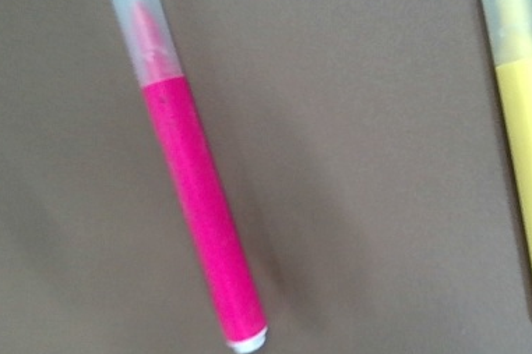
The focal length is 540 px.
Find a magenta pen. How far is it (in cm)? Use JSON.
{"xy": [164, 84], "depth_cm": 17.5}
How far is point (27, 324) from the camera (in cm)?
21.3
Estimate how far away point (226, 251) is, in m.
0.182
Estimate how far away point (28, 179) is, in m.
0.201
